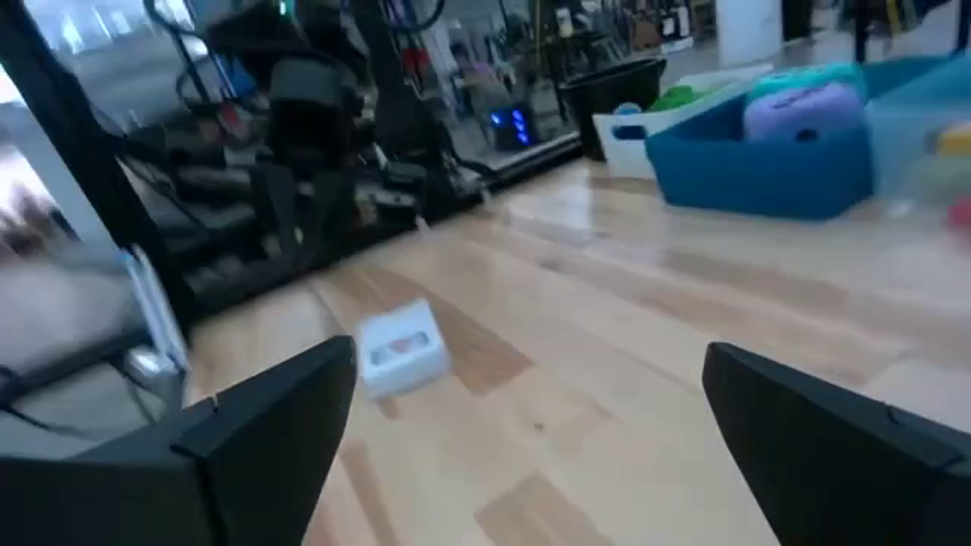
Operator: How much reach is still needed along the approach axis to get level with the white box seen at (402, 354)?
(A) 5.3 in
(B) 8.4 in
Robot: B
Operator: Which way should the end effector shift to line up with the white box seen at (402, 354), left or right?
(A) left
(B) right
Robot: A
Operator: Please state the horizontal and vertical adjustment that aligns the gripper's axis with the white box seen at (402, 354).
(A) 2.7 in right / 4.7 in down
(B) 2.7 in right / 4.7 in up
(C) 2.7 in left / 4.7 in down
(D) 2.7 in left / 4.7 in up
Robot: C
